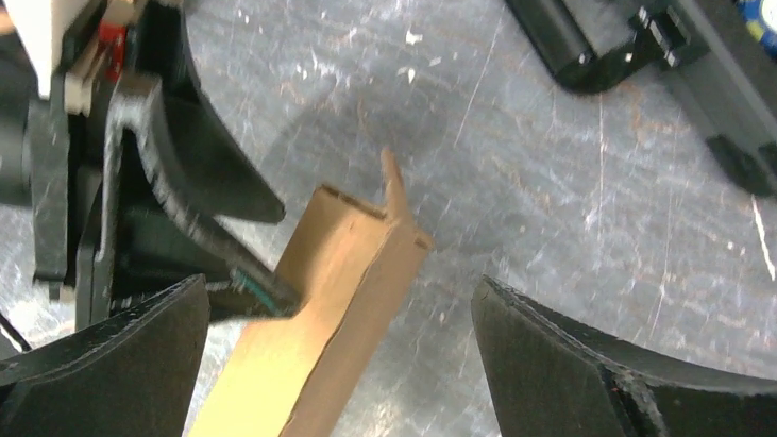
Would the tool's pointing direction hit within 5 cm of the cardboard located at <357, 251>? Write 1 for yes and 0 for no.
1

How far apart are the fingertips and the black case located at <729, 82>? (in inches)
8.5 in from the fingertips.

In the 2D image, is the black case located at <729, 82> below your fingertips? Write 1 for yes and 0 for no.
0.

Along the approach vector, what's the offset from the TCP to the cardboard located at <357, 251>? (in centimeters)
4.0 cm forward.

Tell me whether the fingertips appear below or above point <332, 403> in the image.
In the image, the fingertips are above point <332, 403>.

